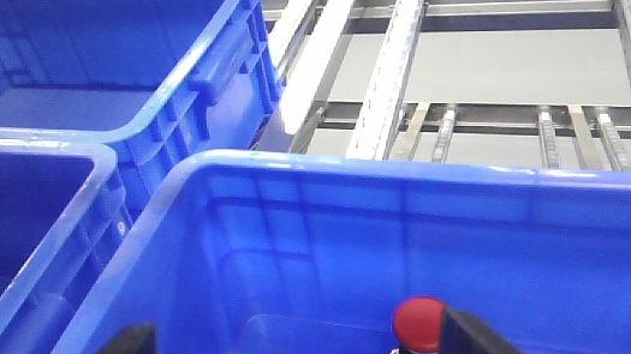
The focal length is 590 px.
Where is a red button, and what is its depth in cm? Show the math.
Pixel: (417, 315)
Opposite edges: (414, 350), (420, 297)
Size in the image = sqrt((420 - 414)^2 + (350 - 297)^2) = 53 px
Actual size: about 3.2 cm
Depth = focal length * actual size / size in the image = 590 * 3.2 / 53 = 35.6 cm
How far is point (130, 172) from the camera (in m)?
0.412
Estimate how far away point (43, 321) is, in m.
0.314
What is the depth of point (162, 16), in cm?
66.5
